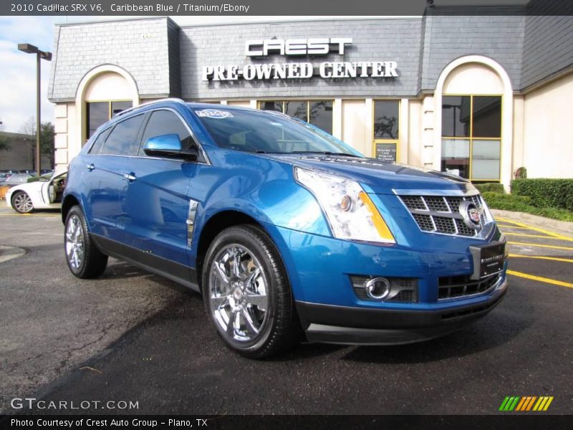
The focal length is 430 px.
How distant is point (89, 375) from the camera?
2.55 meters

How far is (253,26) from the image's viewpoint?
17062 millimetres

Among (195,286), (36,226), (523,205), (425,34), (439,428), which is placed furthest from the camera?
(425,34)

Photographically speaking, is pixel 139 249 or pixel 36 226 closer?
pixel 139 249

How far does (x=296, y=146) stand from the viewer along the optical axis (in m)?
3.61

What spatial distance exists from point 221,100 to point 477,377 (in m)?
16.4

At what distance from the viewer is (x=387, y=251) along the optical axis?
7.55 ft

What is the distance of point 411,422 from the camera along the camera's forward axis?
2078 mm

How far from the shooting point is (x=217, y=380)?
8.15 feet

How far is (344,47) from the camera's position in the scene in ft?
53.9

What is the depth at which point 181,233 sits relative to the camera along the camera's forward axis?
3193mm

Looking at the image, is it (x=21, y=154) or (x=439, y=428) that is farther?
(x=21, y=154)

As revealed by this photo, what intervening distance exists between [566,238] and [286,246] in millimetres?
7975

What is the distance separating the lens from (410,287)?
2.33 metres

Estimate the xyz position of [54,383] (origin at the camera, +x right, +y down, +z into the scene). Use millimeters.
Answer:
(-1322, 959, 2443)

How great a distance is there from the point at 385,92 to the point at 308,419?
15964 millimetres

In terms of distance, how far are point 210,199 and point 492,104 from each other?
16.2 m

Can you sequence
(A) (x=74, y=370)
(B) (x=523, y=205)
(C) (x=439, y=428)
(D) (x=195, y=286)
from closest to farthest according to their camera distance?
(C) (x=439, y=428)
(A) (x=74, y=370)
(D) (x=195, y=286)
(B) (x=523, y=205)

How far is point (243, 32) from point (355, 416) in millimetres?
17290

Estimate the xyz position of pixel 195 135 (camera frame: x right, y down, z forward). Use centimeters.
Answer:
(-70, -61, 332)

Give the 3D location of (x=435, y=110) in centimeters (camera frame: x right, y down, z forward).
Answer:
(556, -388, 1599)

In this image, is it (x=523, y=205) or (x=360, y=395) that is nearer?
(x=360, y=395)

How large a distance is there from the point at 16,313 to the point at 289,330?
258 centimetres
